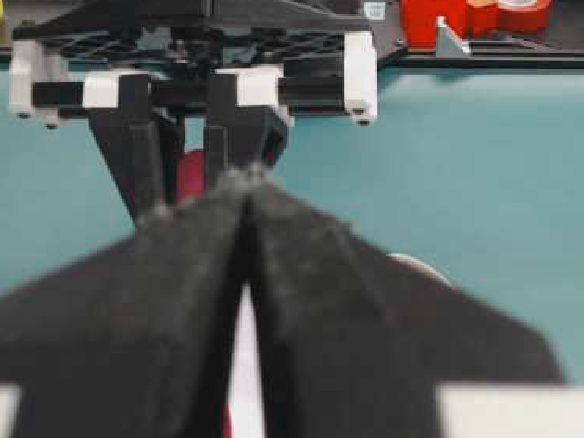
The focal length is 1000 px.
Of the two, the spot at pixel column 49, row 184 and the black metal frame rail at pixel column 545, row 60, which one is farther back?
The black metal frame rail at pixel column 545, row 60.
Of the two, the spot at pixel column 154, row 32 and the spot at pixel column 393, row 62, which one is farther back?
The spot at pixel column 393, row 62.
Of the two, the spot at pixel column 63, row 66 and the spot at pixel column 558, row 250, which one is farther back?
The spot at pixel column 558, row 250.
